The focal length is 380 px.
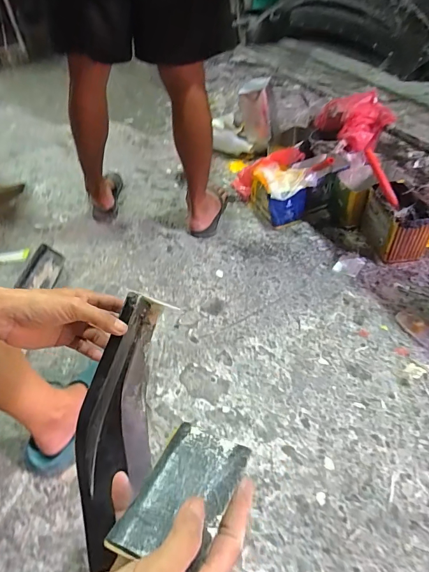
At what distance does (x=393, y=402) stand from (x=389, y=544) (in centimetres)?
23.1

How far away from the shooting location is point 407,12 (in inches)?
25.82

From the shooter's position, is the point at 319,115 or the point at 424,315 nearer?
the point at 424,315

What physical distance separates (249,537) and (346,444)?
0.225 m

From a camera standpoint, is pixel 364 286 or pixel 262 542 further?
pixel 364 286

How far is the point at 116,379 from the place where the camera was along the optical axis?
0.435 metres

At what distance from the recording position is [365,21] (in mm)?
2038

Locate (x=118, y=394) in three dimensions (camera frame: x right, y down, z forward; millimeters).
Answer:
(-111, 121, 437)

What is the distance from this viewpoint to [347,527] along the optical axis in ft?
2.051

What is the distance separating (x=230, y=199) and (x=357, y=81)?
1.246 metres

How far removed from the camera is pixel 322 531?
2.039 feet

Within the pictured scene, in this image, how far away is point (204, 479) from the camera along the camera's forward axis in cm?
30.4

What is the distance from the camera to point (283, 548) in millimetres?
608

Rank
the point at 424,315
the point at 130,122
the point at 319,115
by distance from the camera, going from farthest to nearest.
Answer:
the point at 130,122 > the point at 319,115 > the point at 424,315

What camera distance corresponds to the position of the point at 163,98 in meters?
1.881

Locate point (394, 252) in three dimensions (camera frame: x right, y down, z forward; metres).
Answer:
(0.457, -0.091, 1.007)

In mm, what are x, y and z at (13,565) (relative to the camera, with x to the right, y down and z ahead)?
(-303, 414, 588)

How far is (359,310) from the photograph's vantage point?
3.006ft

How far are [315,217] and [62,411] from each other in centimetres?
88.4

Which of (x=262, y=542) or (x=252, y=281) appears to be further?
(x=252, y=281)

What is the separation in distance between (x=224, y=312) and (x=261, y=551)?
1.505 ft

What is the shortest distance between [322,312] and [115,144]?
121.3cm

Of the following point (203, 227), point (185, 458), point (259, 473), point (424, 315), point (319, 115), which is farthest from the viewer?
point (319, 115)
